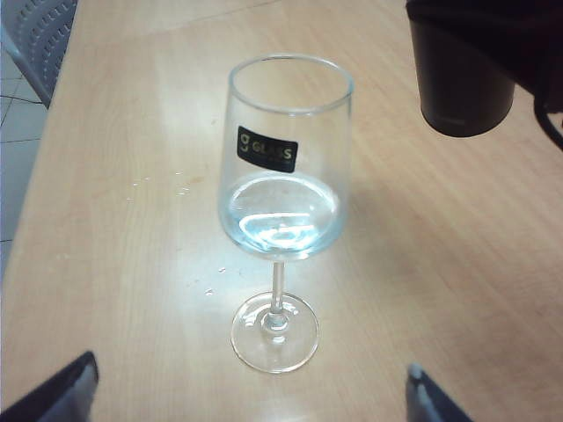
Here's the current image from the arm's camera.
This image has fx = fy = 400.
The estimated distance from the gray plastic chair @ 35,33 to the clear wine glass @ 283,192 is 79.8 cm.
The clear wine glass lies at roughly 19.0 cm from the camera.
